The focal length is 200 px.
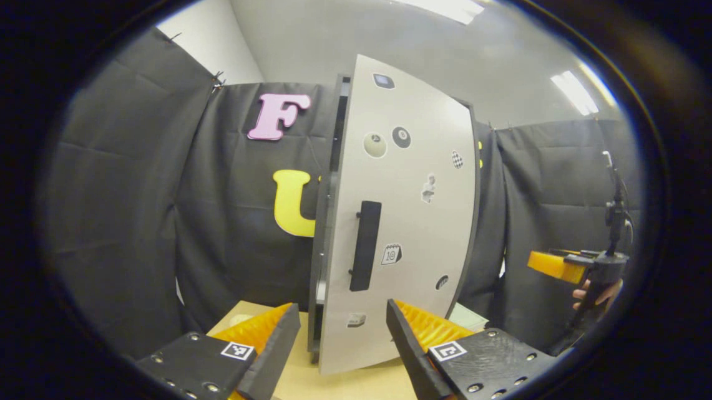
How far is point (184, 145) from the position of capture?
0.694 meters

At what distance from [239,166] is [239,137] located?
0.185m

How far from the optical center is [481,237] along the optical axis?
899mm

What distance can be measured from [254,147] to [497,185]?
1290 mm

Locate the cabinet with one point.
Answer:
(326,228)

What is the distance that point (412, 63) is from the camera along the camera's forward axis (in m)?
1.608

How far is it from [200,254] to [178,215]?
248mm

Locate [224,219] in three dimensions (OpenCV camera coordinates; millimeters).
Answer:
(-599, 95, 766)

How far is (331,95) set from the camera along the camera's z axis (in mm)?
972

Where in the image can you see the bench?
[356, 397]

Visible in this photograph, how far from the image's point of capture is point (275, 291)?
778mm

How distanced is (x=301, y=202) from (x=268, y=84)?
0.841 meters

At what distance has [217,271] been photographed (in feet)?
2.366

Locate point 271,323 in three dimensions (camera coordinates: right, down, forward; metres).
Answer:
(-0.051, 0.086, 0.092)

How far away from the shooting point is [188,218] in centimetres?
69.7

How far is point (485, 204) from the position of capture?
0.917 meters

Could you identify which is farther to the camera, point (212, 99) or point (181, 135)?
point (212, 99)
